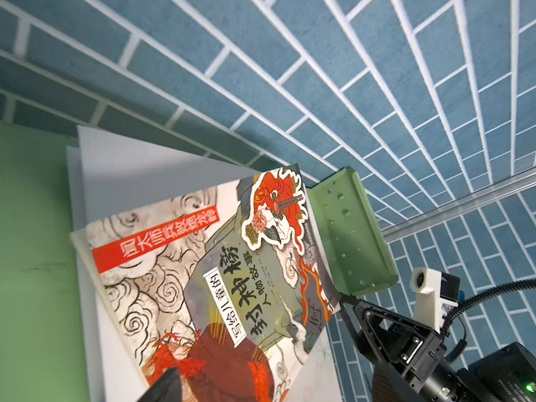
- Tell me if the cover seen at (213, 281) is further right than the fingers.
= no
- How far forward is the cover seen at (213, 281), measured from the fingertips along where the gripper points (centimetres)?
= 9
